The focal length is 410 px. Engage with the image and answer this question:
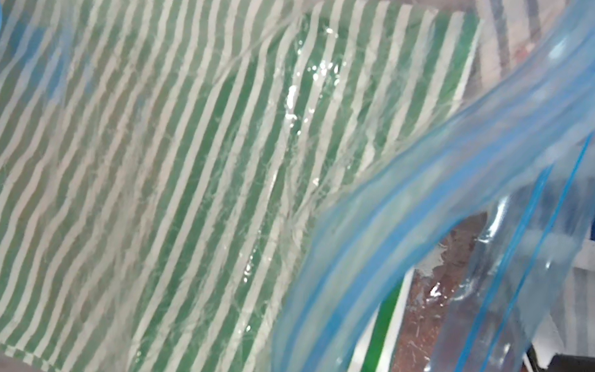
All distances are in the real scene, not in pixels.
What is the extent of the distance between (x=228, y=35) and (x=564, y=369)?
0.603 ft

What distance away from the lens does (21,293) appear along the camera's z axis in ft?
0.576

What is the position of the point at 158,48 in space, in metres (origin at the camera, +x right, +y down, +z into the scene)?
(-0.066, -0.060, 0.190)

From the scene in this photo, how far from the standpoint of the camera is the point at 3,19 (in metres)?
0.194

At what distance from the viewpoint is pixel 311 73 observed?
0.185 metres

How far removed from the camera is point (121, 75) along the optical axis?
0.189 meters

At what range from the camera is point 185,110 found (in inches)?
7.30

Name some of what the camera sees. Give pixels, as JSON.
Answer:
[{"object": "blue zip strip", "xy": [417, 239]}]

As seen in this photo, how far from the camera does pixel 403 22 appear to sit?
19.3cm

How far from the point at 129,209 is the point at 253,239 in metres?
0.058

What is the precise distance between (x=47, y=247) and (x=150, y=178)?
55 millimetres

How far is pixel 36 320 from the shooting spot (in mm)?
174

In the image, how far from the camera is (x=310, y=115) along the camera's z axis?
0.602 ft

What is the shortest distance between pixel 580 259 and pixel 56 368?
9.17 inches

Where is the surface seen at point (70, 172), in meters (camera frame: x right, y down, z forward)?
(-0.104, -0.006, 0.182)
